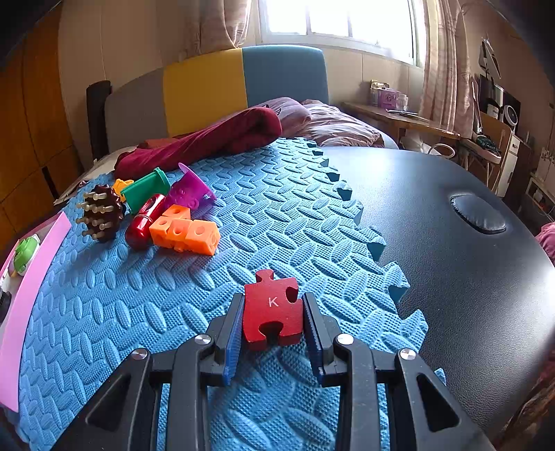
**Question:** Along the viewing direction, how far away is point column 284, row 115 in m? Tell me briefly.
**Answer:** It's about 0.522 m away.

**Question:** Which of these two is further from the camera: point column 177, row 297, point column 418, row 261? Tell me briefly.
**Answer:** I'd go with point column 418, row 261.

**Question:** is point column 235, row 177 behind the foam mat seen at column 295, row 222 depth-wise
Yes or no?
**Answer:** yes

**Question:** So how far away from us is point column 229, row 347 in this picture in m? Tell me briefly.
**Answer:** It's 0.076 m away.

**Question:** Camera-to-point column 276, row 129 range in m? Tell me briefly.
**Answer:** Its depth is about 0.313 m.

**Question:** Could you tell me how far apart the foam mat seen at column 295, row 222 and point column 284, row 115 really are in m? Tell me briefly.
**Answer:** Estimated: 0.473 m.

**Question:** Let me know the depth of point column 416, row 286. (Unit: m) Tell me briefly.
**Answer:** The depth is 0.149 m.

